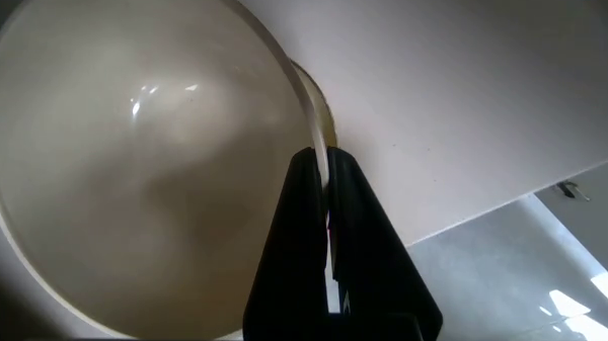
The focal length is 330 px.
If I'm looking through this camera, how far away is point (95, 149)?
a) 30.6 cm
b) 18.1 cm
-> b) 18.1 cm
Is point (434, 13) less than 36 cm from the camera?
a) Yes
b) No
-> a) Yes
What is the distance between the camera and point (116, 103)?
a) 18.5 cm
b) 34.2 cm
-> a) 18.5 cm
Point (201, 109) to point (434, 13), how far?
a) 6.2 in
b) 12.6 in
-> a) 6.2 in
